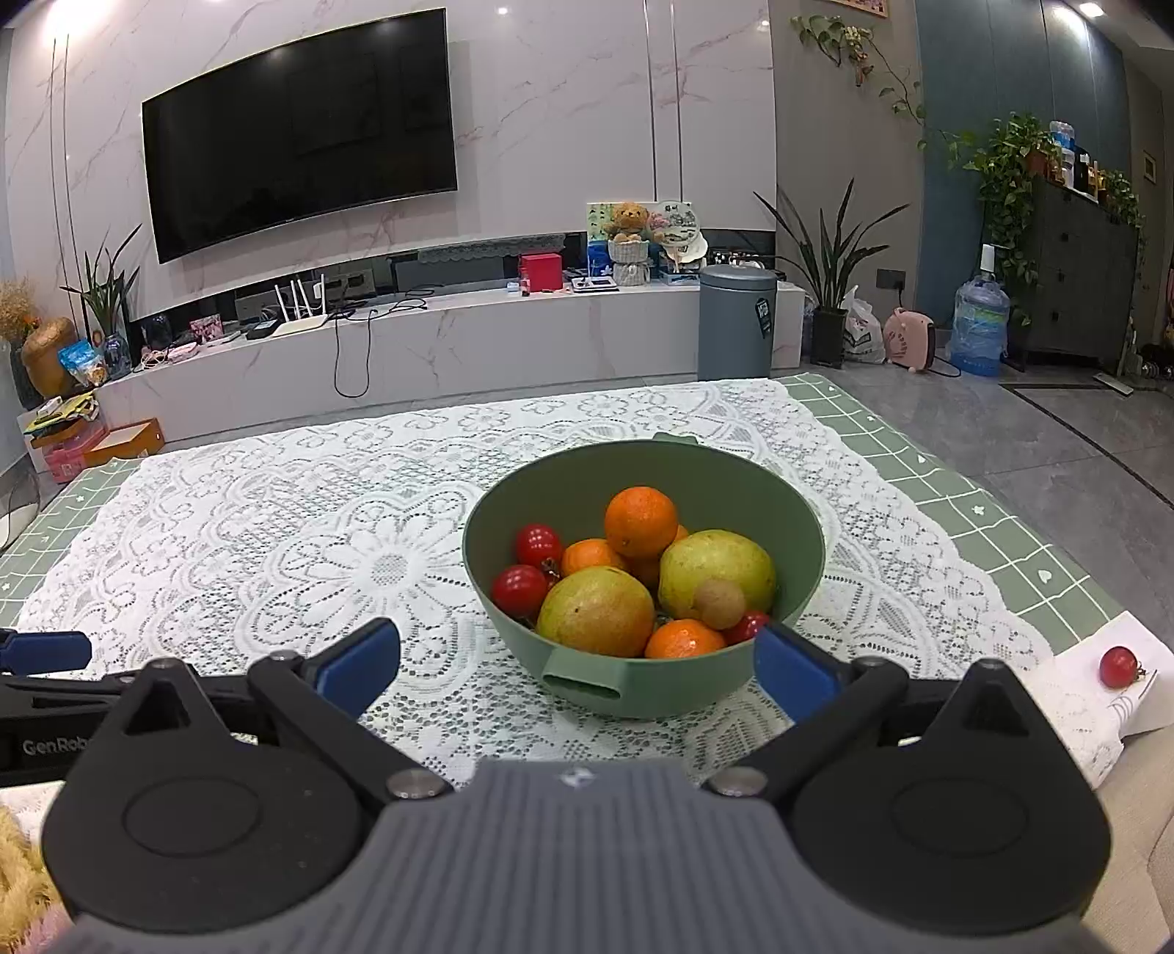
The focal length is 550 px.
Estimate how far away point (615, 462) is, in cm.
38.1
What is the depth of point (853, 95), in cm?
160.4
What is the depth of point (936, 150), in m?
1.70
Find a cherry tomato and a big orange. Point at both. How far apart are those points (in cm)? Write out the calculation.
Cherry tomato: at (519, 588), depth: about 30.7 cm
Big orange: at (642, 518), depth: about 32.1 cm
Difference across the image: about 8.0 cm
Depth difference = 32.1 - 30.7 = 1.4 cm
Total distance = sqrt(difference across the image^2 + depth difference^2) = sqrt(8.0^2 + 1.4^2) = 8.1 cm
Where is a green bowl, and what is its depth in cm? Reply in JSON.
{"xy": [715, 488], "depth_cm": 36.4}
